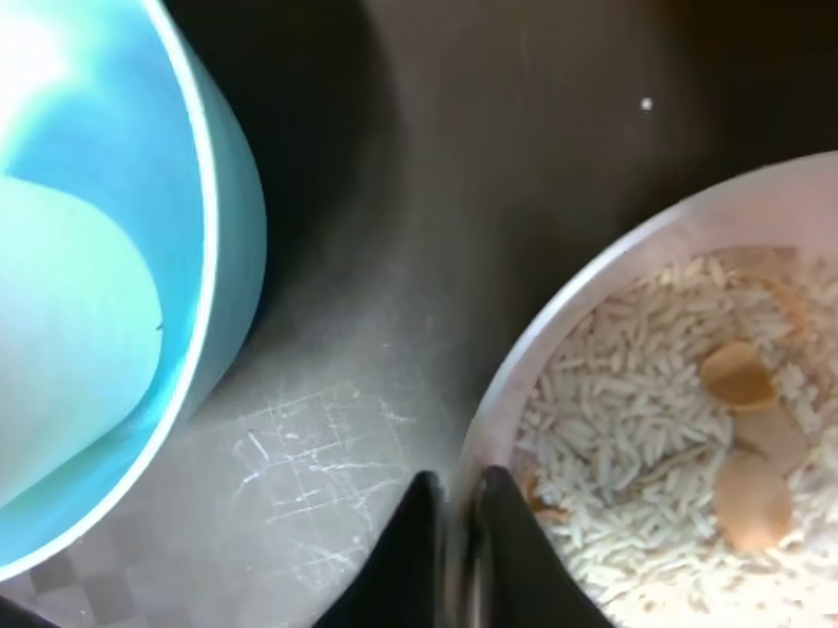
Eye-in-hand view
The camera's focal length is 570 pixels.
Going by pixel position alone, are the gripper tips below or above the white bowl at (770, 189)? below
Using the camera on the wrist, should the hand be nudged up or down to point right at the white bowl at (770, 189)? up
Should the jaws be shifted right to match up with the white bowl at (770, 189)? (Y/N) Y
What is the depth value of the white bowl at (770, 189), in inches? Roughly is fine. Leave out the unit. 4
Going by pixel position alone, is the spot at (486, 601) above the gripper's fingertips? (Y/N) N
